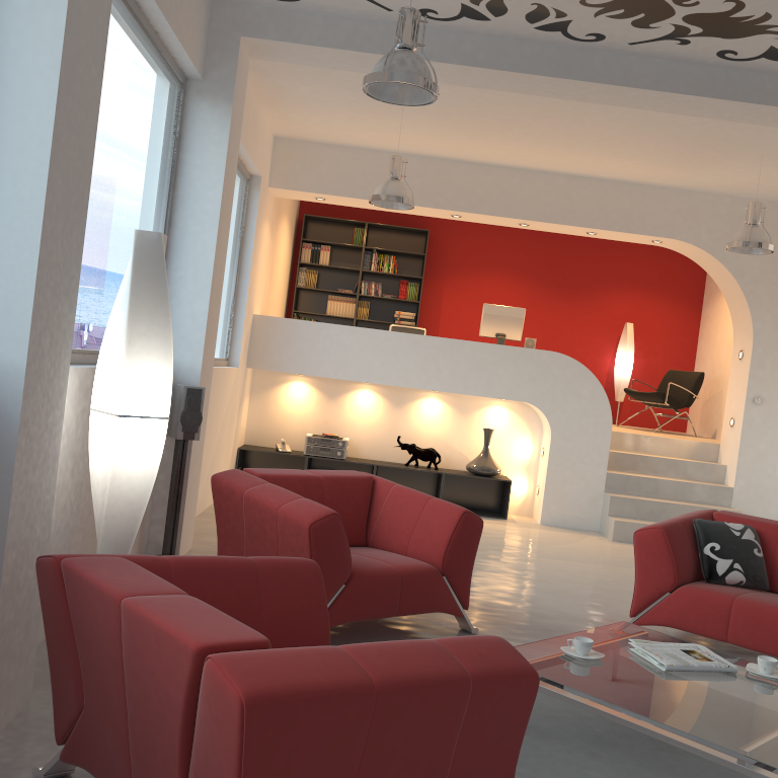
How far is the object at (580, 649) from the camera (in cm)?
365.8
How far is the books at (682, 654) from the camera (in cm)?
377.3
